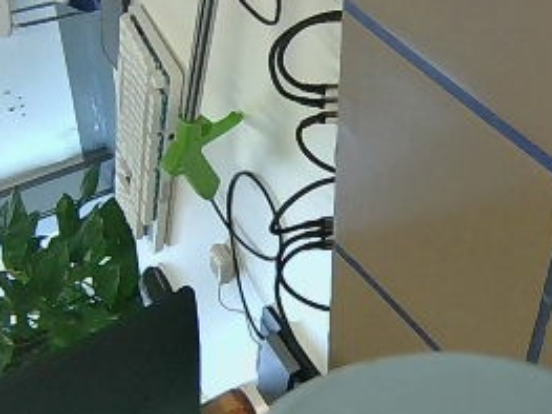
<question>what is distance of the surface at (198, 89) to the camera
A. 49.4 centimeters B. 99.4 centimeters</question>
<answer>B. 99.4 centimeters</answer>
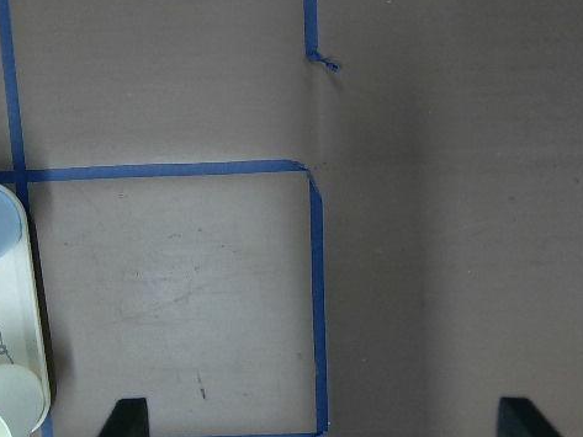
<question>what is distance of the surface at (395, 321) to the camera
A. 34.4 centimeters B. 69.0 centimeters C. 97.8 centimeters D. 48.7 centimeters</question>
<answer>D. 48.7 centimeters</answer>
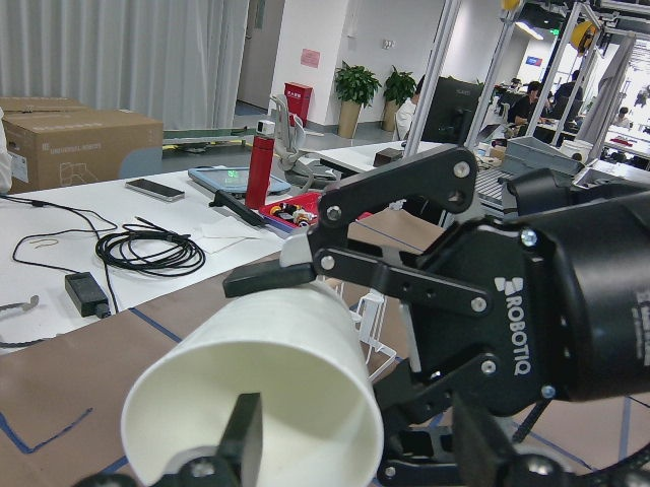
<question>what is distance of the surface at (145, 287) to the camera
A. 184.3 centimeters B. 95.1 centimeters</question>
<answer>B. 95.1 centimeters</answer>
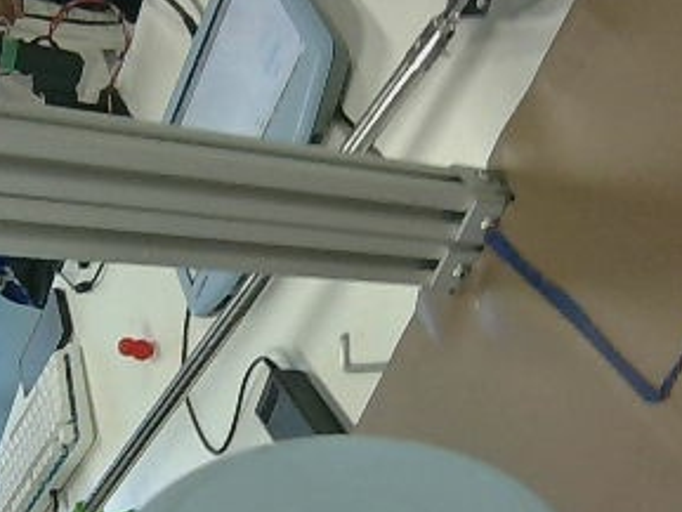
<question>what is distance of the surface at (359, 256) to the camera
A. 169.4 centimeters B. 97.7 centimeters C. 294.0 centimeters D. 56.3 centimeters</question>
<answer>D. 56.3 centimeters</answer>
